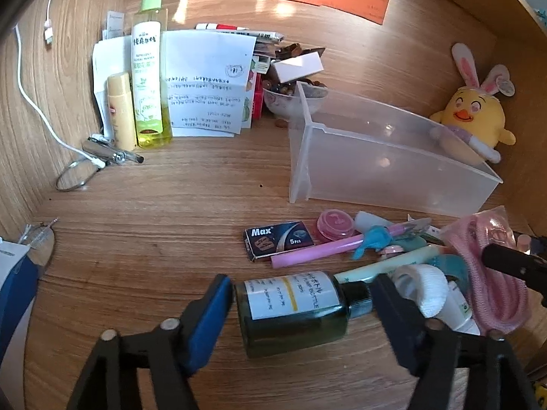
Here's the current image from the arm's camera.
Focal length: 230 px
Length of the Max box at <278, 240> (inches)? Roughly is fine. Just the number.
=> 2
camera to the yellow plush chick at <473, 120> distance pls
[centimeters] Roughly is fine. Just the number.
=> 34
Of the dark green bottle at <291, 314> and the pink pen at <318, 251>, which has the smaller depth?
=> dark green bottle
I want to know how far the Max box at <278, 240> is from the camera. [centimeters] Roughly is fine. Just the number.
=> 17
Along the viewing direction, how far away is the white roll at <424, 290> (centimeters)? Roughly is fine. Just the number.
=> 12
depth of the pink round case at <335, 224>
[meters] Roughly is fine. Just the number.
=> 0.18
